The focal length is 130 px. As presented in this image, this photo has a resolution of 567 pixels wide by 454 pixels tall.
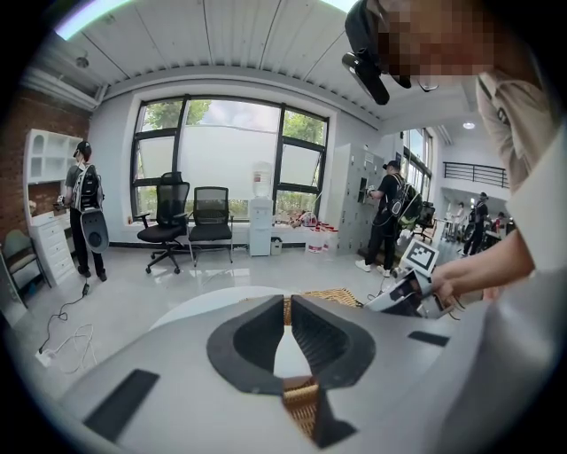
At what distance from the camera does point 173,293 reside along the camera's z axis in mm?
989

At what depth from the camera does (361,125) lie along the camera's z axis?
211.4 cm

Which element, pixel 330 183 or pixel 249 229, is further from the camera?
pixel 330 183

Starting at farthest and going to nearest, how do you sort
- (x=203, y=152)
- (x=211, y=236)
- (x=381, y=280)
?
(x=203, y=152) → (x=381, y=280) → (x=211, y=236)

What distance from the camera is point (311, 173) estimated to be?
2467 mm

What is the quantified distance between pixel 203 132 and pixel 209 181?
0.83 m

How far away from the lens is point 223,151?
74.14 inches

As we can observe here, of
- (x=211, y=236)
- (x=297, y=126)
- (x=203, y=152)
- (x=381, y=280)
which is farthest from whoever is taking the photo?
(x=297, y=126)

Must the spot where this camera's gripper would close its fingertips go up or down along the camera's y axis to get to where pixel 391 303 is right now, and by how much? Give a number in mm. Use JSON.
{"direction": "down", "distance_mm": 93}

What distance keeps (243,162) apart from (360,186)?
196.3cm

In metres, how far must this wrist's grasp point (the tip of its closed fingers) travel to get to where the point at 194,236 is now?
1.55

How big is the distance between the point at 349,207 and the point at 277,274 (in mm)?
1498

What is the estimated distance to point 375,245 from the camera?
1.70 metres

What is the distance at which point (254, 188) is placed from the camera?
1.76 m

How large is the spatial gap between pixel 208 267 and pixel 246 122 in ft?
7.54

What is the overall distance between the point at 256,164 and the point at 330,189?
1329 millimetres

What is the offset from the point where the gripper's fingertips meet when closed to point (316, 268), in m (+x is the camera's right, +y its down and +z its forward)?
(0.442, 0.523, 1.686)

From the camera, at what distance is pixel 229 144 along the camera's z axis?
1880mm

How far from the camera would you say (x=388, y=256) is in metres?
1.65

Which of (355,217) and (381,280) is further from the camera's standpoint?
(355,217)

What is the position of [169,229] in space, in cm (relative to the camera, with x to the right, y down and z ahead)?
(-138.0, 2.4, 131.3)

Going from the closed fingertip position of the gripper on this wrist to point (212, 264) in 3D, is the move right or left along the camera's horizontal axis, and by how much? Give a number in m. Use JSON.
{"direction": "left", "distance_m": 0.945}

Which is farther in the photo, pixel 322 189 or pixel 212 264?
pixel 322 189

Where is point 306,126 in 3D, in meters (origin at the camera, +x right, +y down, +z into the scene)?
(0.420, -1.896, 2.139)

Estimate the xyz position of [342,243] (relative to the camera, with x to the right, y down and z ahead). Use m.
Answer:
(0.987, 0.277, 2.163)

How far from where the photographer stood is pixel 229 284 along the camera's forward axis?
130.3cm

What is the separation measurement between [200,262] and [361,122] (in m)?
3.77
